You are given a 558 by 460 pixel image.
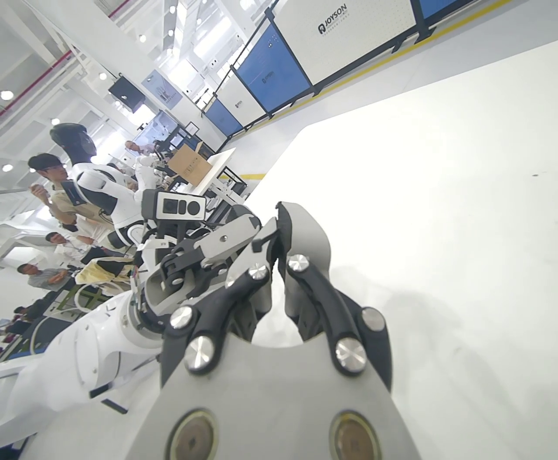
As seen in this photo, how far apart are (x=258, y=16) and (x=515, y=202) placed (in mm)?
5416

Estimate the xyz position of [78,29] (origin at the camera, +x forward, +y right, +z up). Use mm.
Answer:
(2622, -2828, 2623)

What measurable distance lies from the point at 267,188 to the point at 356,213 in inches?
12.80

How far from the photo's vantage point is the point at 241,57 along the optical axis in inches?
124.74

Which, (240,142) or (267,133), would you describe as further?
(240,142)

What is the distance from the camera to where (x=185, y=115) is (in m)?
4.453

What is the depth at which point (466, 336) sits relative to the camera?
6.14 inches

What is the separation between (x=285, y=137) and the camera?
8.751 ft

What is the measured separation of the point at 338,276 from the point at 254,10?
545.4cm

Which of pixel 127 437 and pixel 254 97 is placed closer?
pixel 127 437

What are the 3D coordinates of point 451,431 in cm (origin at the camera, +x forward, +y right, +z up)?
(13.4, 11.8, -14.7)

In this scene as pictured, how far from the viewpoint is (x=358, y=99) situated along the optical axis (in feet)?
6.272

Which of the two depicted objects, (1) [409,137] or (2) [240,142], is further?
(2) [240,142]

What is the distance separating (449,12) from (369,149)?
2.252 m

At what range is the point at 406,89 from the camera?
59.27 inches

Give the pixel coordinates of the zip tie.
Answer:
(259, 244)

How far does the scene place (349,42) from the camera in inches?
83.52

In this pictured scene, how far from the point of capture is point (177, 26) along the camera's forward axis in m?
4.029
